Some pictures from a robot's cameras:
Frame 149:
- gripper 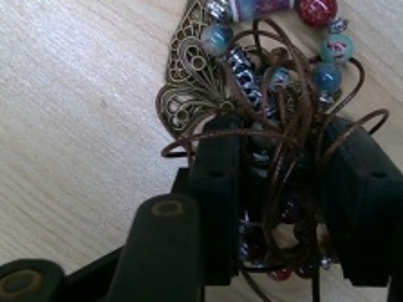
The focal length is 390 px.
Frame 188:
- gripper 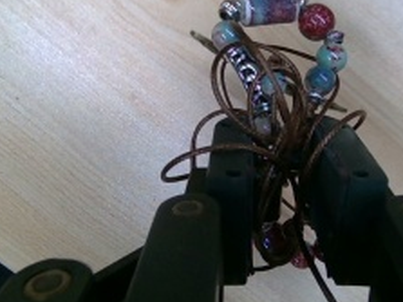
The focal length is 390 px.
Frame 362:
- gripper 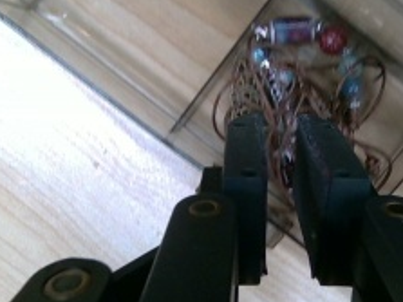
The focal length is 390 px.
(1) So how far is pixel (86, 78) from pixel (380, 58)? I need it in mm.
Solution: 114 mm
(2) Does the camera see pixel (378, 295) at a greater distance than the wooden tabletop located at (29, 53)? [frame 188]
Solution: No
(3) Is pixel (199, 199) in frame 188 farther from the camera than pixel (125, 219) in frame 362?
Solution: No
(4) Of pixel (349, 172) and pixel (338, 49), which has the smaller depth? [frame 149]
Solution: Pixel (349, 172)
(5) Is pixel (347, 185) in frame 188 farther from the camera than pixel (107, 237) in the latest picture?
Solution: No
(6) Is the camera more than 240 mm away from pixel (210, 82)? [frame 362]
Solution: No
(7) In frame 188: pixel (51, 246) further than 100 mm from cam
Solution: Yes
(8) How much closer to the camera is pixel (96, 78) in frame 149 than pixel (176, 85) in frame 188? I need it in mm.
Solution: 43 mm
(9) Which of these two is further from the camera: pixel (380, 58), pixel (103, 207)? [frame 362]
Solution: Pixel (103, 207)
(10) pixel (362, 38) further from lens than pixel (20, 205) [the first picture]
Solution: No
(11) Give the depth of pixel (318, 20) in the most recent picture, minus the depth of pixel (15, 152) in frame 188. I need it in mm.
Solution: -31 mm
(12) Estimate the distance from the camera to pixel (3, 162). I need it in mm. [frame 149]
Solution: 122 mm
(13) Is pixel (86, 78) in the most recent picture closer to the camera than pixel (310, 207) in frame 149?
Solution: No
